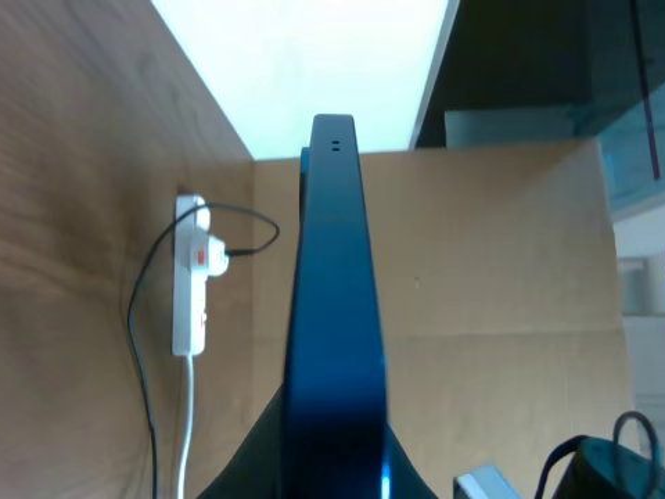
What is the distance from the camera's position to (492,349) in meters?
0.905

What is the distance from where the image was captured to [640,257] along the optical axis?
282.8 centimetres

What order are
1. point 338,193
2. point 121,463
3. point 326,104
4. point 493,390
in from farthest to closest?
point 493,390 → point 326,104 → point 121,463 → point 338,193

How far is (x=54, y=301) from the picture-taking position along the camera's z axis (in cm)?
34.9

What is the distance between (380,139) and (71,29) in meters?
0.663

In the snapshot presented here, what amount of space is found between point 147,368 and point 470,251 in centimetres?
67.0

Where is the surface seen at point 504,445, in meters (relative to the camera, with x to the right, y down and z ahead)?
(0.338, 0.385, 0.880)

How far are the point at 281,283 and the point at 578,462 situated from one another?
2.563ft

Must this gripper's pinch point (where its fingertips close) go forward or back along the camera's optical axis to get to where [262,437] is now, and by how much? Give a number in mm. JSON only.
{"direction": "back", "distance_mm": 26}

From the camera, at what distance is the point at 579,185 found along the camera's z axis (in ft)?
3.046

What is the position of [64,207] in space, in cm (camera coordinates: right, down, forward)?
(-21.9, -3.5, 36.4)

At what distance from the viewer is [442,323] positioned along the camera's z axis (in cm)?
92.3

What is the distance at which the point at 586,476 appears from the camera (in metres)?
0.275

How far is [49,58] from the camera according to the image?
0.350 metres

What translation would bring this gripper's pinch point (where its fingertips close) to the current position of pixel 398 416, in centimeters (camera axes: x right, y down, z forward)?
(13.5, 30.5, 81.8)

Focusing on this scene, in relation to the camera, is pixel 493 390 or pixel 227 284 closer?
pixel 227 284

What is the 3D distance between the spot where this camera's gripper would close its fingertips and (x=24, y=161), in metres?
0.330

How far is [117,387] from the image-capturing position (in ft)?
1.437

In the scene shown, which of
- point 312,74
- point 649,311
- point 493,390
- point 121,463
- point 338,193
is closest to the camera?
point 338,193

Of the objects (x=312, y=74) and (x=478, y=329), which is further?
(x=478, y=329)

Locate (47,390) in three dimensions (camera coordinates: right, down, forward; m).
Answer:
(-0.217, 0.107, 0.338)

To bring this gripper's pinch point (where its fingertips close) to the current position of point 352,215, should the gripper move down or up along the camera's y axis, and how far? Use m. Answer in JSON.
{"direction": "up", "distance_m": 0.041}

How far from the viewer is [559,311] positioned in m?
0.901

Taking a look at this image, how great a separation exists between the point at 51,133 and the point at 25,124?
0.096 ft

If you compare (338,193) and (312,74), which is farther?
(312,74)

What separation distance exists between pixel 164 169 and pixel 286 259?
1.590 ft

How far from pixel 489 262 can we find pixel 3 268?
834 millimetres
